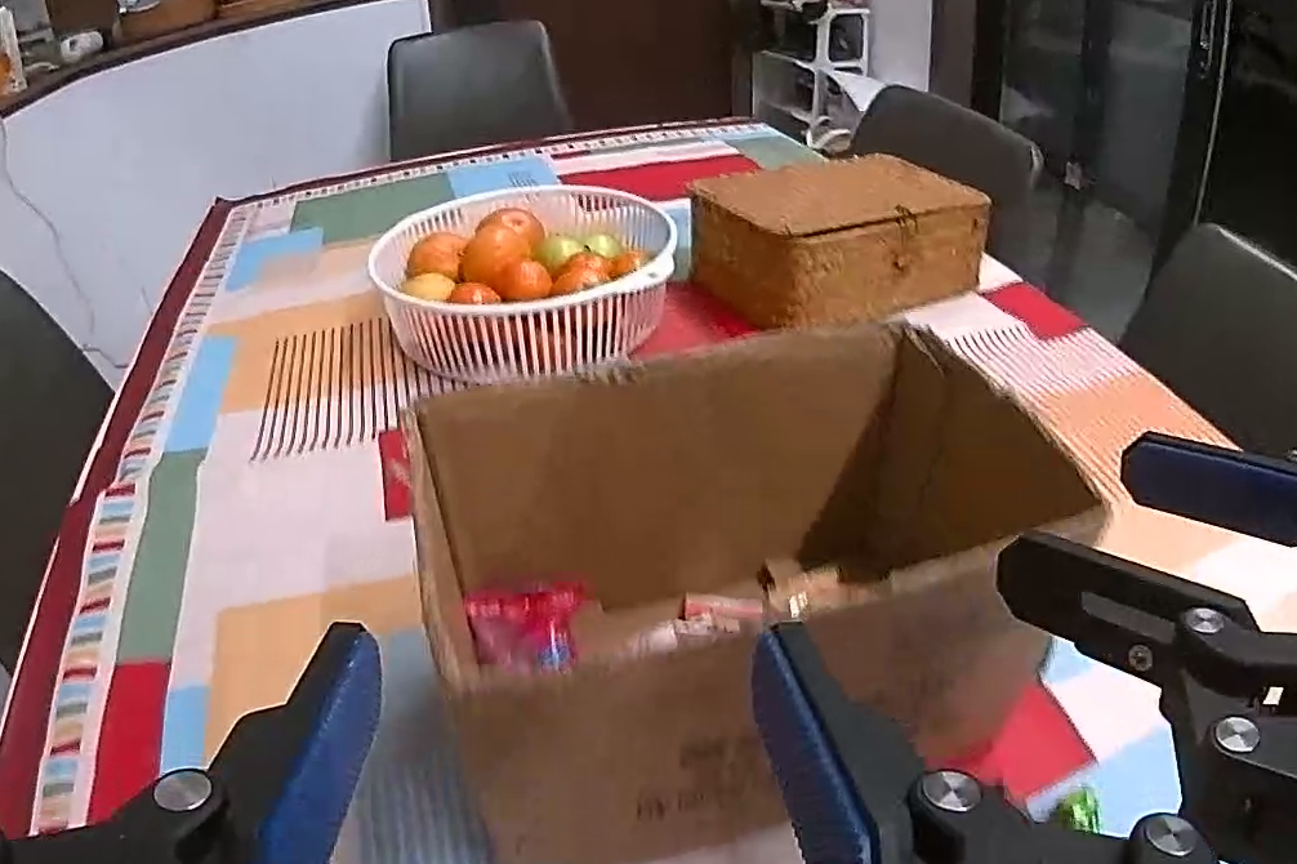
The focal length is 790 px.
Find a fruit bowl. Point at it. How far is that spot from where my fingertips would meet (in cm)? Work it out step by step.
Where the fingertips would meet: pixel (564, 644), depth ~ 13.1 cm
Fruit bowl: pixel (600, 325), depth ~ 58.2 cm
Ahead = object depth - fingertip depth = 58.2 - 13.1 = 45.1 cm
Right of the fingertips ~ 2.5 cm
Down from the fingertips ~ -11.8 cm
Distance = sqrt(ahead**2 + right**2 + down**2) = sqrt(45.1**2 + 2.5**2 + (-11.8)**2) = 46.7 cm
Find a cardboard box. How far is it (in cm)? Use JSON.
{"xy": [865, 453], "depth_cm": 37.9}
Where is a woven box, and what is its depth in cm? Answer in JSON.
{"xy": [865, 237], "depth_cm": 59.5}
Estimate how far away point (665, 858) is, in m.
0.296
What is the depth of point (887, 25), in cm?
190.2
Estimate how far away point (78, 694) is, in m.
0.377
